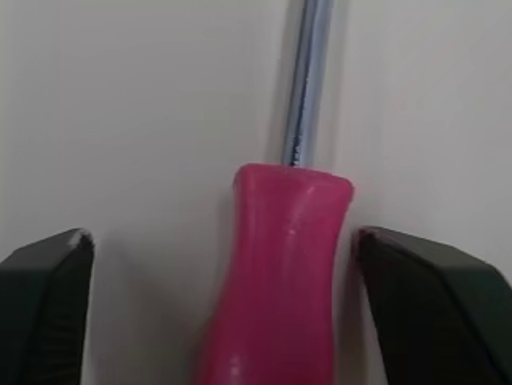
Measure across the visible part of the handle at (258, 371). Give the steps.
True size: about 1.9 cm
Edge pixels: (200, 364), (333, 382)
Size in pixels = sqrt((333 - 200)^2 + (382 - 364)^2) = 134 px
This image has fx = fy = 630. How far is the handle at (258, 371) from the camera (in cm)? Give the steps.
Distance = focal length * true size / size in pixels = 630 * 1.9 / 134 = 8.9 cm
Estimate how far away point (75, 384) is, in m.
0.089
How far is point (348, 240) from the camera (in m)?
0.102
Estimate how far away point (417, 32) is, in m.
0.106
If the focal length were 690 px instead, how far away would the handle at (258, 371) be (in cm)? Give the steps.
Distance = focal length * true size / size in pixels = 690 * 1.9 / 134 = 9.8 cm
